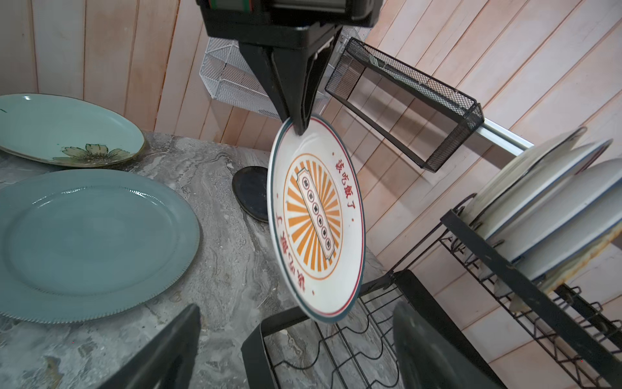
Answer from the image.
Question: What horizontal direction, left or right, takes the rack @ (x=342, y=354) to the grey-blue plate @ (x=100, y=232) in this picture?
Answer: Left.

Question: Which vertical direction in the frame gets the rack @ (x=342, y=354) over to the grey-blue plate @ (x=100, y=232)?
Answer: Up.

